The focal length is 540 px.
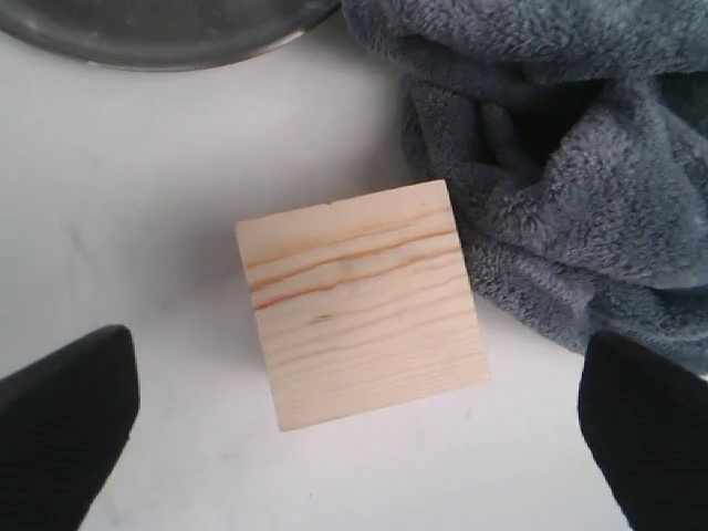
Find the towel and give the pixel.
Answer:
[553, 145]

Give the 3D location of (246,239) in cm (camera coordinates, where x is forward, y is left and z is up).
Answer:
(18.9, 3.7, 0.1)

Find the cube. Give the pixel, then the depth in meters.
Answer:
(361, 302), 0.193 meters

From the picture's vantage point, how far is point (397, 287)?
0.194 m

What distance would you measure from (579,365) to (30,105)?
11.93 inches

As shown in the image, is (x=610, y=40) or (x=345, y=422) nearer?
(x=610, y=40)

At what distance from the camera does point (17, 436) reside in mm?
82

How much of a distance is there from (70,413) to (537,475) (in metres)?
0.257

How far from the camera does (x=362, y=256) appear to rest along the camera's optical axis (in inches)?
7.60

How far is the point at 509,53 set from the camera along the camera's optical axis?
20.9cm

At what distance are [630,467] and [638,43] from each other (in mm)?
153

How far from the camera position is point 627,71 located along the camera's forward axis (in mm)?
204

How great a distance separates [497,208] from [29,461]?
0.173 m

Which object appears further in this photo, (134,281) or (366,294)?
(134,281)

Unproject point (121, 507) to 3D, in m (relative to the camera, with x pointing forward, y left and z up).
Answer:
(0.267, 0.112, -0.128)

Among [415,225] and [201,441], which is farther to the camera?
[201,441]

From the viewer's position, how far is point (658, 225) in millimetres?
213

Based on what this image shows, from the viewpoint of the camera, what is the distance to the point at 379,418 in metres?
0.279

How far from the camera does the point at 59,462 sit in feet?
0.306
